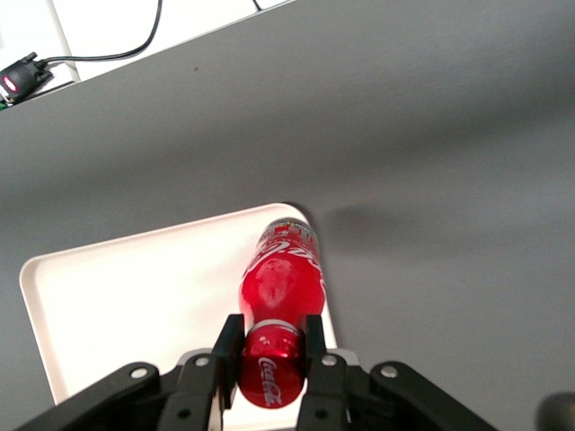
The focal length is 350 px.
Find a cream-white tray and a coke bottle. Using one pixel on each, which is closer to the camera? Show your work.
Cream-white tray: at (127, 287), depth ≈ 41.2 cm
Coke bottle: at (283, 285), depth ≈ 16.4 cm
Comparison: 16.4 < 41.2
Closer: coke bottle
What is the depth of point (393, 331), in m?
0.385
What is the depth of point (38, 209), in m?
0.415
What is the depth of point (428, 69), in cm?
35.1
